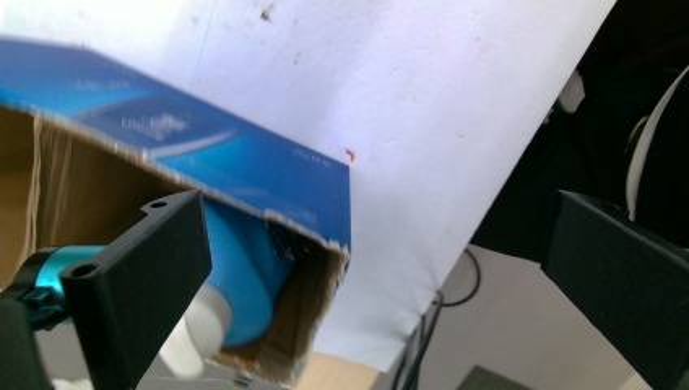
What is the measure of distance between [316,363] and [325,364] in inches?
0.46

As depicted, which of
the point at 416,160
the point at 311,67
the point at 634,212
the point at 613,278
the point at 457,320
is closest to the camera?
the point at 613,278

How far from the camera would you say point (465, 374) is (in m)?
1.277

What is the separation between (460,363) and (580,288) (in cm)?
135.4

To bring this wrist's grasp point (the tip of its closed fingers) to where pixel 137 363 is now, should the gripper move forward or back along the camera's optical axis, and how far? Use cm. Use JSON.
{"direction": "back", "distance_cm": 4.7}

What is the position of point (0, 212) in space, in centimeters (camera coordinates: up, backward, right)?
(-1.1, -22.3, -21.8)

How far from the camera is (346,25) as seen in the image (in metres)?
0.290

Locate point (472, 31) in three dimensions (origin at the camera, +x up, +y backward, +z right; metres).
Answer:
(0.136, -0.291, 0.106)

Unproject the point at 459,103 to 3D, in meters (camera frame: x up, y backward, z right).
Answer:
(0.081, -0.311, 0.101)

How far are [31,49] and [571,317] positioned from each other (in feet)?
4.807

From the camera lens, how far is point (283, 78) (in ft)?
0.994

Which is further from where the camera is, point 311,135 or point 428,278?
point 428,278

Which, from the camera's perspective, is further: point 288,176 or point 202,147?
point 288,176

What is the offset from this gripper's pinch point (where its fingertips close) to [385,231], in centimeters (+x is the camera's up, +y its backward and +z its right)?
(-2.9, -23.7, 3.1)

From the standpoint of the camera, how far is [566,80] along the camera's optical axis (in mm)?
305

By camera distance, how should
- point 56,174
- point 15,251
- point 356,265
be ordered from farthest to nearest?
point 356,265, point 15,251, point 56,174

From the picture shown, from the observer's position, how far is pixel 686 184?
0.368 metres

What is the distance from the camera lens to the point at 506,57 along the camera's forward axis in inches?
11.75

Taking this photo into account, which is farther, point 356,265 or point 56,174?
point 356,265

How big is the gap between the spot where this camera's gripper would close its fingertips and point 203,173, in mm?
98

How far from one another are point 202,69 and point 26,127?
5.45 inches

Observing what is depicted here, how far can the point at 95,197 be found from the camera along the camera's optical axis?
0.217 metres

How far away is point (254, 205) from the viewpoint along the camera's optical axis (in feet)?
0.541

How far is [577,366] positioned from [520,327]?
11.50 inches

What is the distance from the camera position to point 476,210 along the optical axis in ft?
1.129

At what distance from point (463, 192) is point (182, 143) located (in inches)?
9.88

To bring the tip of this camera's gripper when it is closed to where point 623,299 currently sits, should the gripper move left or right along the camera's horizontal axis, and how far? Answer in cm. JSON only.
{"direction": "right", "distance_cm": 4.9}
